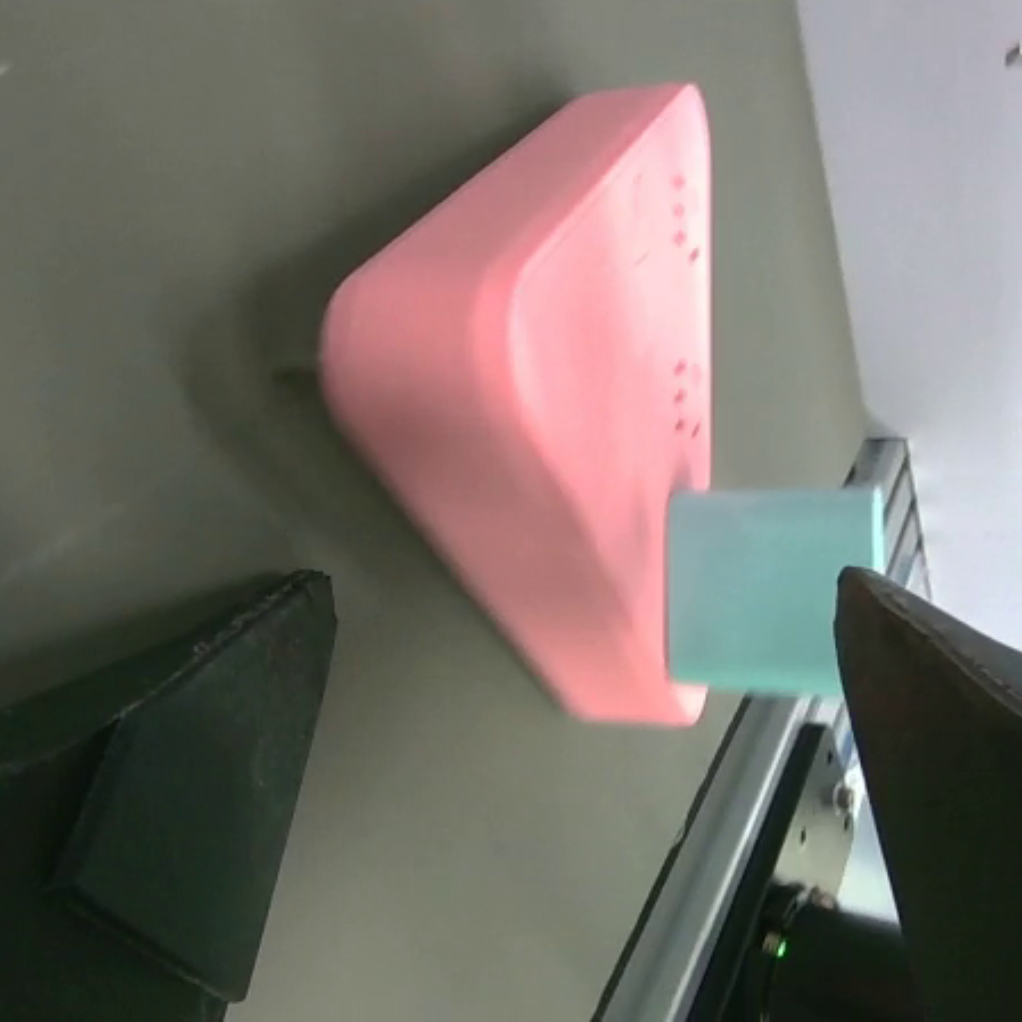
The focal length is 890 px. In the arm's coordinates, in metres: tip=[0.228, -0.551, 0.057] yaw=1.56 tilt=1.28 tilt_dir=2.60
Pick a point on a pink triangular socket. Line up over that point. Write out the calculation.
Pink triangular socket: pixel (515, 363)
Going straight down, the gripper lands at: (394, 589)
Offset right in the picture ≈ -0.024 m (measured in the arm's xy plane; from this camera angle, the point appears right of the landing spot)
Offset up in the picture ≈ 0.034 m
Picture right, in the arm's axes = (cos(yaw), sin(yaw)) = (cos(1.56), sin(1.56)) = (0.011, 1.000)
Picture up, in the arm's axes = (-sin(yaw), cos(yaw)) = (-1.000, 0.011)
Move = offset right × picture right + offset up × picture up = -0.024 × (0.011, 1.000) + 0.034 × (-1.000, 0.011) = (-0.034, -0.024) m
Goal = tip + move = (0.228, -0.551) + (-0.034, -0.024) = (0.194, -0.575) m
Length of the move = √((-0.034)² + (-0.024)²) = 0.042 m
Lined up before the move (within 0.02 m)? 0.042 ≥ 0.02, so no
